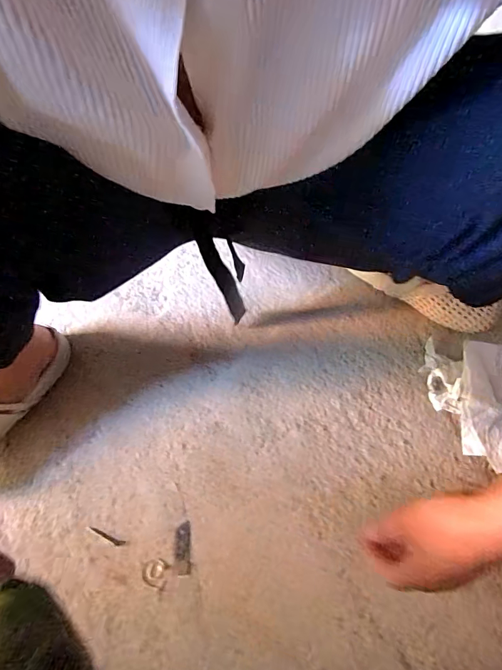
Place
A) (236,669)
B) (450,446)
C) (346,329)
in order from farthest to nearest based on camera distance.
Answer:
(346,329)
(450,446)
(236,669)

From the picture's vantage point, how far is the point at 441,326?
0.58 m

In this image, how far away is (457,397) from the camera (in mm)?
500

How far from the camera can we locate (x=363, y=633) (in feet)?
1.37

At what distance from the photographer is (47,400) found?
52.5cm

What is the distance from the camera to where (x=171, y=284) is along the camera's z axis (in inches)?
24.63

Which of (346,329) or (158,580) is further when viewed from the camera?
(346,329)

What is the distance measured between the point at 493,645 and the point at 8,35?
631mm

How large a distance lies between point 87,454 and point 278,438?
9.88 inches

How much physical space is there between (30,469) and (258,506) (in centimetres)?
29.5

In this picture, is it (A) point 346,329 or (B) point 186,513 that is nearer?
(B) point 186,513

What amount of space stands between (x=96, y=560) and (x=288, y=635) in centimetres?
23.2

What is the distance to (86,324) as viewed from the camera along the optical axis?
577 millimetres

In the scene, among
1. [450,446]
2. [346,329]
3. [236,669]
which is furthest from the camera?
[346,329]

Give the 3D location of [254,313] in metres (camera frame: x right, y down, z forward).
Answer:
(0.005, -0.034, 0.604)

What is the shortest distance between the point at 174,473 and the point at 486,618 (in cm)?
39.2

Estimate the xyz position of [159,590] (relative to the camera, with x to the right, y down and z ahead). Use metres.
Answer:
(-0.103, 0.288, 0.433)

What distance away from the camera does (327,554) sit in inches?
17.69

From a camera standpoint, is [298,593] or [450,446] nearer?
[298,593]

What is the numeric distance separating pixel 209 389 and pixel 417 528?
0.31m

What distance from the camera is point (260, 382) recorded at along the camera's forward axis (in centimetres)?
54.6

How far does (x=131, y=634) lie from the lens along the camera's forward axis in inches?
16.35

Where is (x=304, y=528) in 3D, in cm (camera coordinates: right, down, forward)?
(6.5, 23.3, 46.3)
